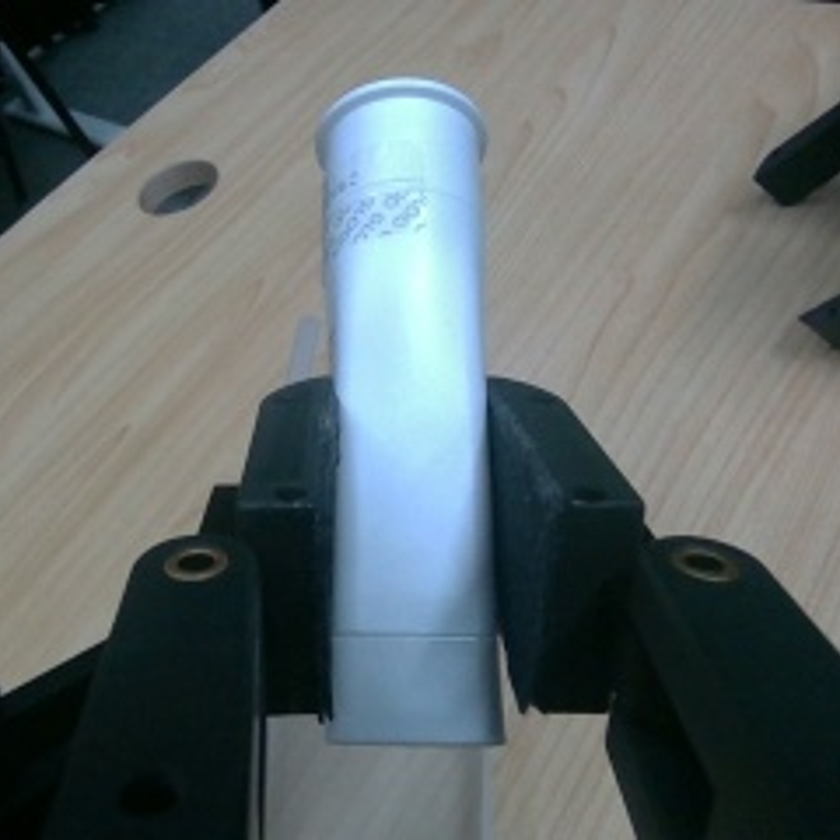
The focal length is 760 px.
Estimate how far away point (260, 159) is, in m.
0.435
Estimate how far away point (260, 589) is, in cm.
7.2
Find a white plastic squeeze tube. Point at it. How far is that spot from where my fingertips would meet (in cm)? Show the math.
Where the fingertips would meet: pixel (400, 471), depth: about 11.4 cm
White plastic squeeze tube: pixel (414, 673), depth: about 9.0 cm
Ahead = object depth - fingertip depth = 9.0 - 11.4 = -2.4 cm
Right of the fingertips: about 0.0 cm
Down from the fingertips: about 2.2 cm
Straight-line distance = sqrt(ahead^2 + right^2 + down^2) = sqrt((-2.4)^2 + 0.0^2 + 2.2^2) = 3.3 cm
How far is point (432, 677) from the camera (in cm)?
8.9
